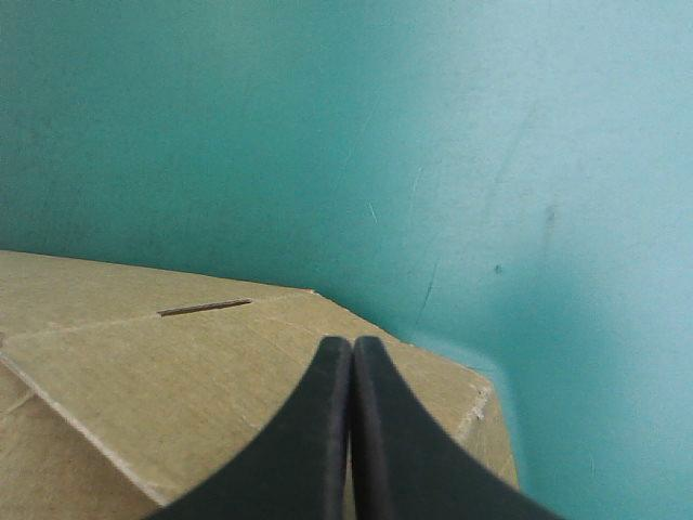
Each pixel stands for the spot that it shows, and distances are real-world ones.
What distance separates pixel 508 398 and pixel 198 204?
0.713ft

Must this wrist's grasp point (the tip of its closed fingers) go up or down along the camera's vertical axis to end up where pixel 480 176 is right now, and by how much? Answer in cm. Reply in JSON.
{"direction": "up", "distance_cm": 6.3}

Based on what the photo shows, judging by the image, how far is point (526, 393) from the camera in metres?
0.269

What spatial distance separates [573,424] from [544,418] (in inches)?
0.52

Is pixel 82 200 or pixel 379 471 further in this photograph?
pixel 82 200

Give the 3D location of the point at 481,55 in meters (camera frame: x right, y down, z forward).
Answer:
(0.072, -0.095, 0.286)

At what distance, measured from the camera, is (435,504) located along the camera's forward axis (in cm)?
6.2

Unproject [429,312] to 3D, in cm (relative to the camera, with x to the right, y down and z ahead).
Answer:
(4.6, 4.2, 29.0)

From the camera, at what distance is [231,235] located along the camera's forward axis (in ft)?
1.104

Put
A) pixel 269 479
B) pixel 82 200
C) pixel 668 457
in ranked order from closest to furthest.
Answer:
1. pixel 269 479
2. pixel 668 457
3. pixel 82 200

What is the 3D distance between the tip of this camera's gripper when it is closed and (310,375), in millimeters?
26

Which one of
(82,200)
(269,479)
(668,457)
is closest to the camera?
(269,479)

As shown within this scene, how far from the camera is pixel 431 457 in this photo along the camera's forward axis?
7.4 centimetres

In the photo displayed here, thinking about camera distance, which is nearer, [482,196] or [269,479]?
[269,479]

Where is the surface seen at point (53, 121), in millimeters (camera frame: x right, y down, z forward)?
(-211, -82, 391)

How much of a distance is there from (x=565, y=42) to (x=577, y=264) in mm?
111

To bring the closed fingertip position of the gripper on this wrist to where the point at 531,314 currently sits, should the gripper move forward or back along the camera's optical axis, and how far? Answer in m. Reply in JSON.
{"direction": "forward", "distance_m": 0.148}

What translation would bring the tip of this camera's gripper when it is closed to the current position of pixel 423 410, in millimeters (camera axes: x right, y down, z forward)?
(12, -3, -34)

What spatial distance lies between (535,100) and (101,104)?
28.7 centimetres

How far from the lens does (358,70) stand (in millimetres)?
312

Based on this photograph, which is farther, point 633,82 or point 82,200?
point 82,200

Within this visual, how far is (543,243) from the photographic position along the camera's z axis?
27.0 cm

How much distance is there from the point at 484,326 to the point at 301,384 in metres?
0.201

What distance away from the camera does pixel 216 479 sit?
6.7 centimetres

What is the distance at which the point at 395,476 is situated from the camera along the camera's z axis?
68 millimetres

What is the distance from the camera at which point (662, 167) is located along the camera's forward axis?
0.831 ft
